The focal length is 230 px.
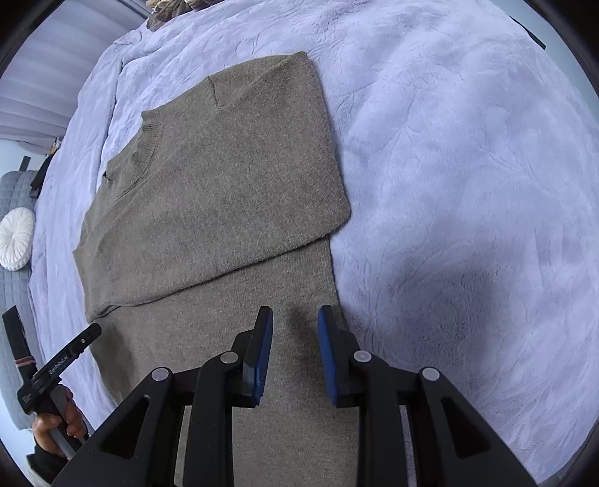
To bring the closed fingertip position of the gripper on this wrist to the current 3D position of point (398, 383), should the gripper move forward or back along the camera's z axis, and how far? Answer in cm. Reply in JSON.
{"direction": "back", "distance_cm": 6.2}

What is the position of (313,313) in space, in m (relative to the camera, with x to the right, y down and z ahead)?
(0.013, 0.035, 0.140)

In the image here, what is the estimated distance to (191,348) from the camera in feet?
0.588

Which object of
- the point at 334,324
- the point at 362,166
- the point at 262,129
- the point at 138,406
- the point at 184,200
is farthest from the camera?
the point at 184,200

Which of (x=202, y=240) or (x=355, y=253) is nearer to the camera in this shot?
(x=355, y=253)

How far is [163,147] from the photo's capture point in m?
0.208

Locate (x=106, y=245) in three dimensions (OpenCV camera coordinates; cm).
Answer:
(-25.9, -1.6, 24.3)

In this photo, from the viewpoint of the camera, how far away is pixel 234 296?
165mm

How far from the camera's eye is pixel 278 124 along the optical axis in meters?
0.156

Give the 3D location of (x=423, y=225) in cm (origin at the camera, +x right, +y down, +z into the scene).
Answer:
(7.7, -1.8, 11.9)

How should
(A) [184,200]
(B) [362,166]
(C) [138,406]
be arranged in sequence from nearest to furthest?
(C) [138,406] → (B) [362,166] → (A) [184,200]

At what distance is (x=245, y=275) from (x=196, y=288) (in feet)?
0.170

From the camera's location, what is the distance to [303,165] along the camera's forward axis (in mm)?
149

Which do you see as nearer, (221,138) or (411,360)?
(411,360)

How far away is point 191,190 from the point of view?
0.612 ft

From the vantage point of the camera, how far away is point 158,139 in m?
0.210

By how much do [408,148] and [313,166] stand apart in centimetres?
6.4

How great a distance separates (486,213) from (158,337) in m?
0.294

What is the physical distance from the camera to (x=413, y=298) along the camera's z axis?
0.395 feet

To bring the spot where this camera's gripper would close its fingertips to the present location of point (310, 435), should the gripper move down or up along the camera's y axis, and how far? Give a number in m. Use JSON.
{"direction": "down", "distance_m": 0.093}

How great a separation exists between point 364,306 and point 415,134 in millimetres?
114

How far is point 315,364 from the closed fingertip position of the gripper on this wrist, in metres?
0.036

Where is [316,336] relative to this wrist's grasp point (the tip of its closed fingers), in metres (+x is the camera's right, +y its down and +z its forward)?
(0.013, 0.013, 0.009)

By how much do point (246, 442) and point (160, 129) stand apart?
338 mm

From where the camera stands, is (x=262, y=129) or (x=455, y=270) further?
(x=262, y=129)

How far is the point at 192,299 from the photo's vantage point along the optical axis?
182 mm

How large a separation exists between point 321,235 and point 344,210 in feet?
0.070
